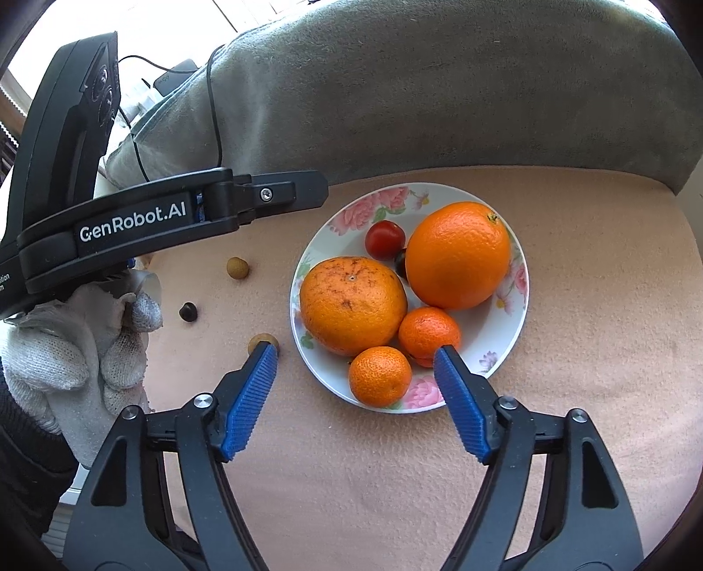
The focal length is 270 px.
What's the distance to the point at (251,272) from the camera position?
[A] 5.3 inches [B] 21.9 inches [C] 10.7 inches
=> [C] 10.7 inches
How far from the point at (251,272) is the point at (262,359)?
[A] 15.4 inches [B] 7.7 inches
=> [B] 7.7 inches
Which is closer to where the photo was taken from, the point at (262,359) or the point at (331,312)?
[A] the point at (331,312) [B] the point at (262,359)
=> [B] the point at (262,359)
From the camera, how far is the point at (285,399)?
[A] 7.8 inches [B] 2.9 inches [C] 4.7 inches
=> [A] 7.8 inches
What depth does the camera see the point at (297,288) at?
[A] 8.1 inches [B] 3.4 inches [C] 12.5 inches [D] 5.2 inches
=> [A] 8.1 inches
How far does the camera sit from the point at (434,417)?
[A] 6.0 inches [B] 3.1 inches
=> [A] 6.0 inches
